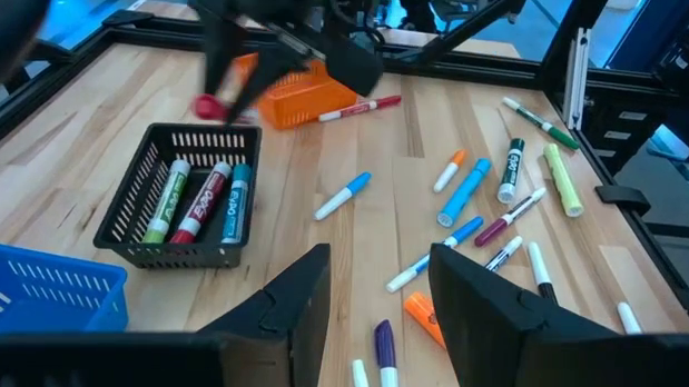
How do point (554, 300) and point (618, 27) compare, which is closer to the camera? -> Point (554, 300).
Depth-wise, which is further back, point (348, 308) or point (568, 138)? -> Point (568, 138).
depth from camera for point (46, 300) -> Roughly 278 mm.
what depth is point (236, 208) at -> Roughly 336 mm.
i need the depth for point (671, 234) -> Roughly 1556 mm.
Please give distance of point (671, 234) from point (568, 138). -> Roughly 1575 mm.
